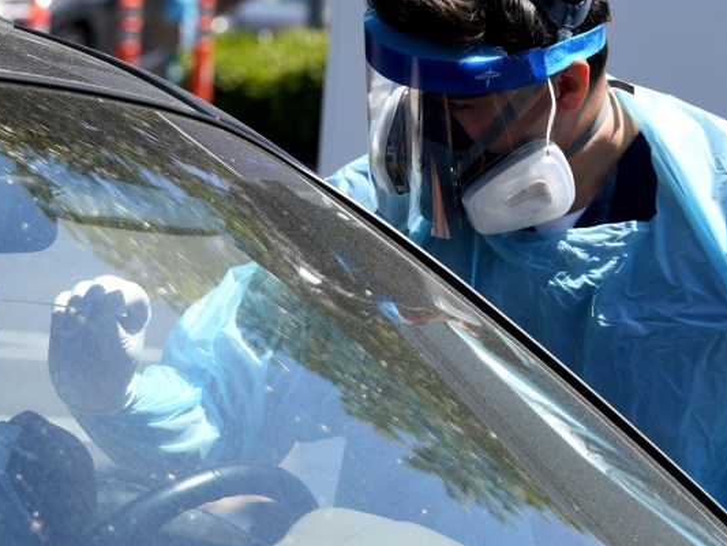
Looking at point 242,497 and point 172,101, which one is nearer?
point 242,497

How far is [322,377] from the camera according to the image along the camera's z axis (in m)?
3.16

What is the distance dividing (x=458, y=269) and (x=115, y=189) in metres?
1.48

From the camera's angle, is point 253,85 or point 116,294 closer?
point 116,294

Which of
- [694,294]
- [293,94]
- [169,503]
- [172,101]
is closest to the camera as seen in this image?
[169,503]

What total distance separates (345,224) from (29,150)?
53 cm

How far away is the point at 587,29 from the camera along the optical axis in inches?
170

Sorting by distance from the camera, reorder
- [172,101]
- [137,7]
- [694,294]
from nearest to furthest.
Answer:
[172,101]
[694,294]
[137,7]

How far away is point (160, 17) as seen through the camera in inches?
1117

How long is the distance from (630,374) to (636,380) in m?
0.01

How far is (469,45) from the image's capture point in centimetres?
414

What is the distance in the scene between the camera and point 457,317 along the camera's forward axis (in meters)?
3.51

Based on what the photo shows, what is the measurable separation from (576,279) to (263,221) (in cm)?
109

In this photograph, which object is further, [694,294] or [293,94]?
[293,94]

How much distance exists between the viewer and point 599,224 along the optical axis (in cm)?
447

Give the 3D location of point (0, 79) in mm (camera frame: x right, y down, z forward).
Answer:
(-377, -200, 3231)

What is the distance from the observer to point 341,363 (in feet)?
10.5

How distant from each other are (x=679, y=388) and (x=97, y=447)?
5.10ft

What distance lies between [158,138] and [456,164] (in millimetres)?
1034

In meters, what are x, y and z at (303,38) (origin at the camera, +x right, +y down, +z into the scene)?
(-0.45, -1.75, 23.25)

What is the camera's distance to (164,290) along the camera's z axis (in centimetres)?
314

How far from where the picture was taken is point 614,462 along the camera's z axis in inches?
132

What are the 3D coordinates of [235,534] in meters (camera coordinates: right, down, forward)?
(-0.12, 0.24, 2.89)
